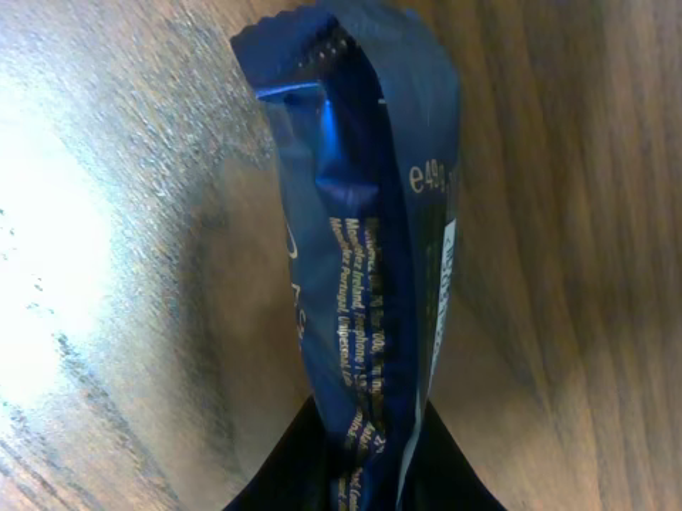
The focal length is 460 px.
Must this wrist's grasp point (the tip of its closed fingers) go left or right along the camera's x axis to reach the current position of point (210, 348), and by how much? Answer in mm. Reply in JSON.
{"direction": "left", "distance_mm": 29}

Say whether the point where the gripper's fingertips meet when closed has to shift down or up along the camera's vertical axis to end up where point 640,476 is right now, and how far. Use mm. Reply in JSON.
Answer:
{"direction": "down", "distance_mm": 34}

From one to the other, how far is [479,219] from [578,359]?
0.051 m

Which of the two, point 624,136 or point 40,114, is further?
point 624,136

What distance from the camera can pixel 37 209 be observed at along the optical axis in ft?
0.243

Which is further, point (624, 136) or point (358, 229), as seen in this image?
point (624, 136)

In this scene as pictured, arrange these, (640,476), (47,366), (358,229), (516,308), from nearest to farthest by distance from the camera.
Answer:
(358,229) < (47,366) < (516,308) < (640,476)

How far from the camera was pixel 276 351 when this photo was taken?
0.092 metres

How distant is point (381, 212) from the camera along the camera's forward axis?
0.197 feet

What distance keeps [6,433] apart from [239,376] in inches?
1.63

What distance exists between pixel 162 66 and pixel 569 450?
0.134 m

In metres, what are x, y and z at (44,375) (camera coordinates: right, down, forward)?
(-0.052, 0.021, 0.083)

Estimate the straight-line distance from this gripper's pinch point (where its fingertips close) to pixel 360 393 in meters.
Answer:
0.031

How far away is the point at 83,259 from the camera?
0.256ft

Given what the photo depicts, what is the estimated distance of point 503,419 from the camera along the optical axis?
11.4cm

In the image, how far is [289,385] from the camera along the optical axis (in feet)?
0.313

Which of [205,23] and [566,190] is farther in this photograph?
[566,190]

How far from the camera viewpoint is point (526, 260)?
0.326 ft

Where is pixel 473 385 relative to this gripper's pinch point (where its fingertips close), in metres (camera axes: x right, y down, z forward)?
(0.027, -0.003, 0.012)

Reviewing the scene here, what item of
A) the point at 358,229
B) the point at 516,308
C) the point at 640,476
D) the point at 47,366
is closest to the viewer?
the point at 358,229

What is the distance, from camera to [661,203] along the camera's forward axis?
0.103m

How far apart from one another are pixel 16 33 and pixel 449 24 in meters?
0.066

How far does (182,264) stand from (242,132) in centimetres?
2.5

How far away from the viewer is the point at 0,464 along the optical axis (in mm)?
87

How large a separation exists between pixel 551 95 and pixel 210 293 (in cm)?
7.5

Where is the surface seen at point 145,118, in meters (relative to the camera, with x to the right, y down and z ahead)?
(-0.030, -0.021, 0.073)

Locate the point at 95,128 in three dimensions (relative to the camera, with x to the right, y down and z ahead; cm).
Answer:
(-3.7, -1.9, 7.2)
